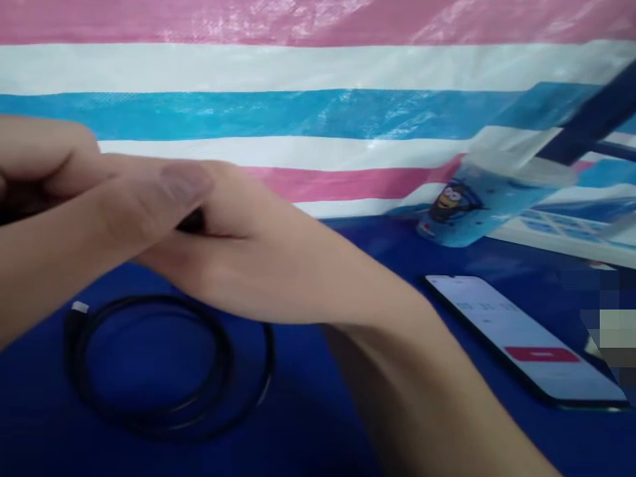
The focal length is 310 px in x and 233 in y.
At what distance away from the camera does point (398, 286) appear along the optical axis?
136 millimetres

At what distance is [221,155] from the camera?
40.8 centimetres

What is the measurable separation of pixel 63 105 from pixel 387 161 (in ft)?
1.38

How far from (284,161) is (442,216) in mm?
234

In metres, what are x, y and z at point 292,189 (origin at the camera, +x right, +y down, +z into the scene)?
(-0.032, -0.093, 0.484)

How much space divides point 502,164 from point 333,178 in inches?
6.87

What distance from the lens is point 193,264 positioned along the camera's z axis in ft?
0.27

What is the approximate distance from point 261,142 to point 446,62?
215 mm

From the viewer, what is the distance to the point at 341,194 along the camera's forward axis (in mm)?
537

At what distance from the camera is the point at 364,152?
18.14 inches

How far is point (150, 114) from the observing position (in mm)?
289

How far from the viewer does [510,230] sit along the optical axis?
2.041 feet

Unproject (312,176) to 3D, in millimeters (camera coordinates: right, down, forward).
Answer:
(-4, -115, 477)

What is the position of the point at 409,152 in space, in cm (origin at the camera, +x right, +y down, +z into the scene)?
(11.0, -15.2, 49.2)

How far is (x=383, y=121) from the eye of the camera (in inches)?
17.28

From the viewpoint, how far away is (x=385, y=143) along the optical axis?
46.0 cm
